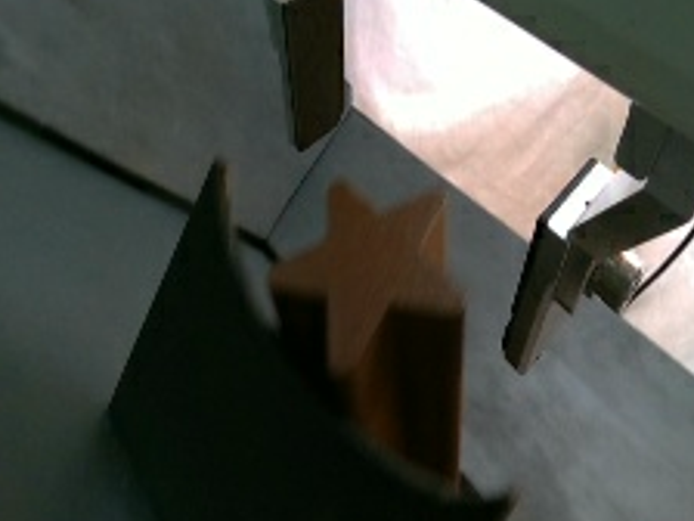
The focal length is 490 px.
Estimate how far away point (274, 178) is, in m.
0.476
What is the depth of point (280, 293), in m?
0.129
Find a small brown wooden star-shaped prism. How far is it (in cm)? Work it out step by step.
Position in the image: (373, 311)
Endpoints: (284, 329), (464, 335)
Size in the image = √((464 − 284)² + (335 − 329)²) = 180 px
Real size ≈ 4.9 cm
Depth = focal length × real size / size in the image = 490 × 4.9 / 180 = 13.3 cm
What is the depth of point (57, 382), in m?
0.159
